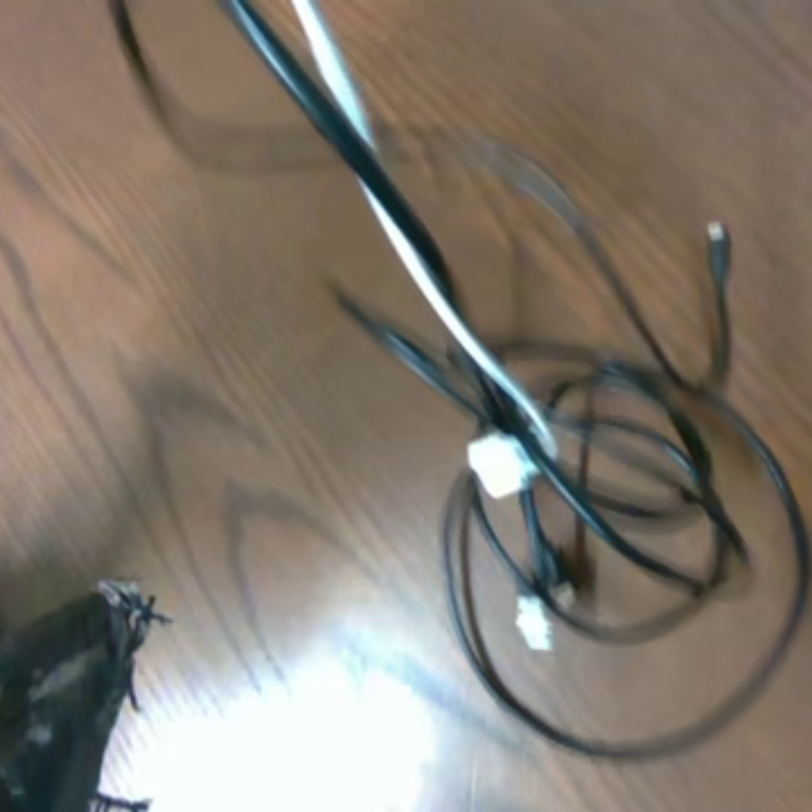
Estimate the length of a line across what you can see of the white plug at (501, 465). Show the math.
Physical size ≈ 3.5 cm
Endpoints: (482, 436), (519, 491)
Size in pixels = √((519 - 482)² + (491 - 436)²) = 66 px
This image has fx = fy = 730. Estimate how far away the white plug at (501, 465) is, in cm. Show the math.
Distance from the camera = focal length × physical size / size in pixels = 730 × 3.5 / 66 = 38.7 cm
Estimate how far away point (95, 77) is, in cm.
52.2
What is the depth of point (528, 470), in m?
0.40
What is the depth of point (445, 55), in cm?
48.0
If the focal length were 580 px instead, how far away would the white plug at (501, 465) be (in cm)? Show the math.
Distance from the camera = focal length × physical size / size in pixels = 580 × 3.5 / 66 = 30.8 cm
